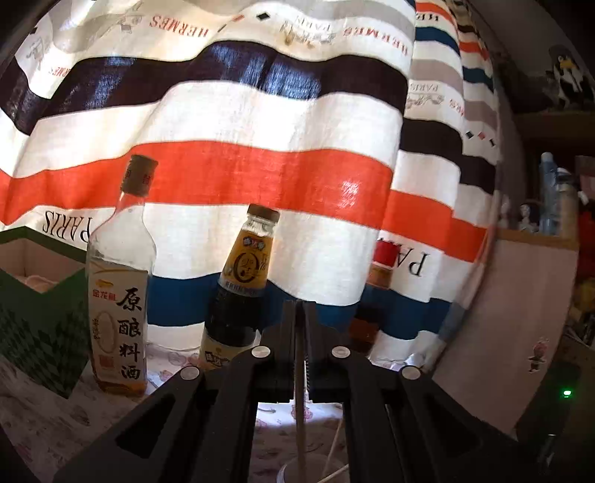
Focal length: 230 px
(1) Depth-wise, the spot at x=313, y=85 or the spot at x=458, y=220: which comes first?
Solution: The spot at x=313, y=85
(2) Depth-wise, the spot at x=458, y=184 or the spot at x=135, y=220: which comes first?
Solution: The spot at x=135, y=220
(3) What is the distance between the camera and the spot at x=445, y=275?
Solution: 31.9 cm
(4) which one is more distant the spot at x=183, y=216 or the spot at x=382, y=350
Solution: The spot at x=382, y=350
